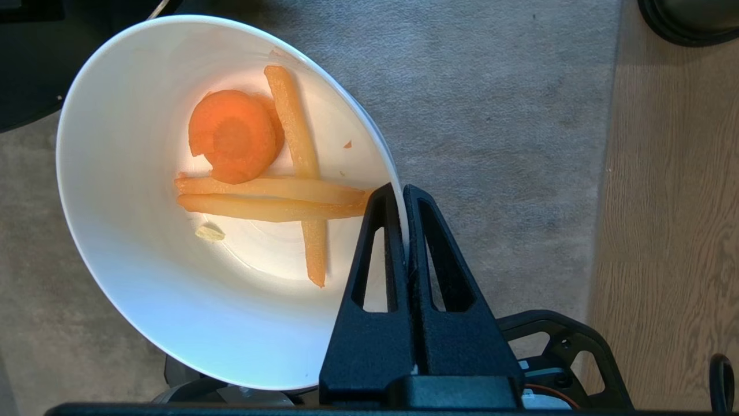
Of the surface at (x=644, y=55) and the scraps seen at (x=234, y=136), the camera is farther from the surface at (x=644, y=55).
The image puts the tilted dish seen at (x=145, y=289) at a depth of 14cm.
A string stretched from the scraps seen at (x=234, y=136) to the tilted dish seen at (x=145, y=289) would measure 7cm.
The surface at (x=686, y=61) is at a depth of 66cm.
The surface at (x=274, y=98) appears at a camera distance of 13cm.
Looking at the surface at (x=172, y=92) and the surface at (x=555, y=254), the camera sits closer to the surface at (x=172, y=92).
